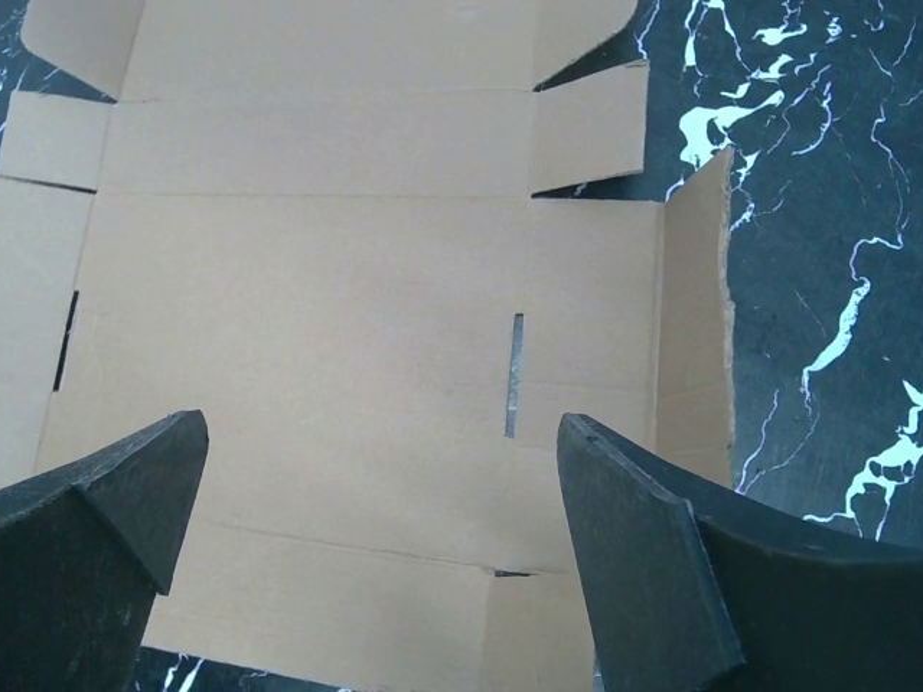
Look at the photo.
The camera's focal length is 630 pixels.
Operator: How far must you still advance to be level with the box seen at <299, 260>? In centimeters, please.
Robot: 17.4
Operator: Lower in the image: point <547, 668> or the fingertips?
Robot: point <547, 668>
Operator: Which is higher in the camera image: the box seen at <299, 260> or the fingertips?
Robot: the box seen at <299, 260>
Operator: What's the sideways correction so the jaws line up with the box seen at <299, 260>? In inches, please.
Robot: 1.9 to the left
